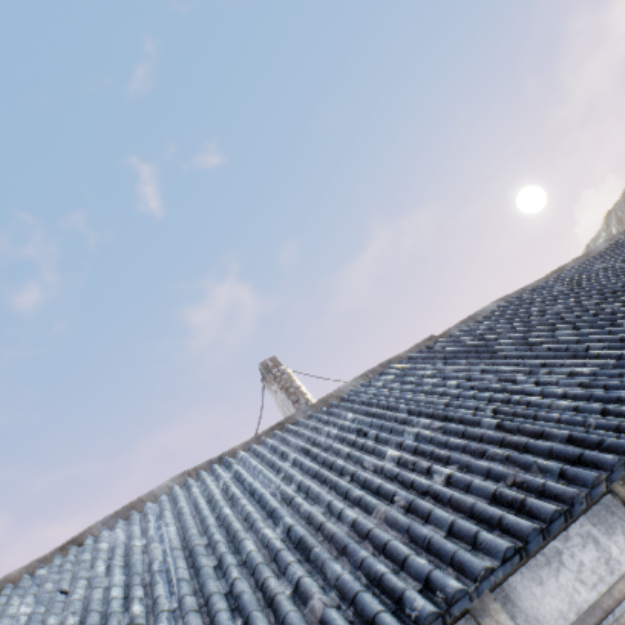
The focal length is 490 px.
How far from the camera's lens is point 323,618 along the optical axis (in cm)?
280

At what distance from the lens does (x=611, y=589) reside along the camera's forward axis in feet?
10.3

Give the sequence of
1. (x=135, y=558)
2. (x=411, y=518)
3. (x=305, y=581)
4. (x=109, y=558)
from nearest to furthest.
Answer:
1. (x=305, y=581)
2. (x=411, y=518)
3. (x=135, y=558)
4. (x=109, y=558)

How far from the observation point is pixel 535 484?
3.14 meters

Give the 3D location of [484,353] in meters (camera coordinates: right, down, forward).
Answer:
(2.20, 0.52, 6.32)

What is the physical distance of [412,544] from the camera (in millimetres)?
3170

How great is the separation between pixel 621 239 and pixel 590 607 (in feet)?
27.2

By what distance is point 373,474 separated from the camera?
4401 mm

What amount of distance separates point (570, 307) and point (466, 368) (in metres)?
1.96

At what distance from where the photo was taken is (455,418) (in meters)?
4.71

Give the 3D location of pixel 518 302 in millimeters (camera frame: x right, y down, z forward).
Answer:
(3338, -157, 8020)

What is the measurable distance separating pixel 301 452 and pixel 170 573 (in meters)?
1.96

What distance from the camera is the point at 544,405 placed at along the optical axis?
13.6ft

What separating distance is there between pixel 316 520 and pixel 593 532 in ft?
6.40

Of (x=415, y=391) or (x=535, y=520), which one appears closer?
(x=535, y=520)

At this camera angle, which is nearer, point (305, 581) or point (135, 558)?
point (305, 581)

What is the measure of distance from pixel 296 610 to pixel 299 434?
337 cm

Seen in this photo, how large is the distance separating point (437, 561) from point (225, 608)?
1467 millimetres

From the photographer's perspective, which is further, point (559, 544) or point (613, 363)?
point (613, 363)

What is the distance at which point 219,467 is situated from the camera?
21.1 ft

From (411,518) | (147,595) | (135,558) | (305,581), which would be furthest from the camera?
(135,558)

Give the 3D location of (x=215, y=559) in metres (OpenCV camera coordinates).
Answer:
(-0.81, 2.05, 4.09)

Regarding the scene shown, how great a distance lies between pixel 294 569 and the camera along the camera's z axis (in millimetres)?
3362
